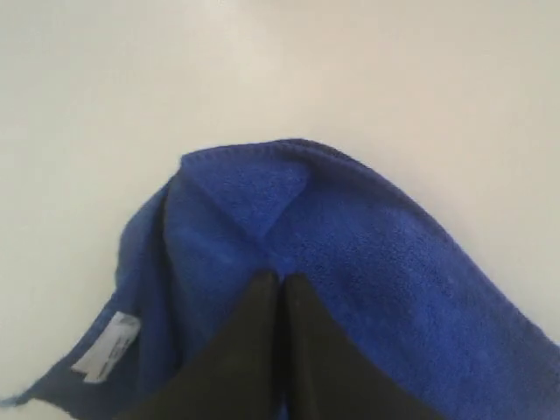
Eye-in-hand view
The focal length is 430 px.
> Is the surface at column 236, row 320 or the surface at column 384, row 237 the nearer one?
The surface at column 236, row 320
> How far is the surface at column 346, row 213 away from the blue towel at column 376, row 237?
Approx. 17 mm
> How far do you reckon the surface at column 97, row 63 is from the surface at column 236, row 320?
Approx. 253 mm
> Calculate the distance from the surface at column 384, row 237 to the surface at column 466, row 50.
Approx. 98 mm
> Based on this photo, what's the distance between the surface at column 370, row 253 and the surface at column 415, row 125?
Approx. 66 mm
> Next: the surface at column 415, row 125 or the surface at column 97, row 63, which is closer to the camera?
The surface at column 415, row 125
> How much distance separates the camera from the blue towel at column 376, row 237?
Approx. 180 mm
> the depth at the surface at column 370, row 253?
Approx. 178 mm
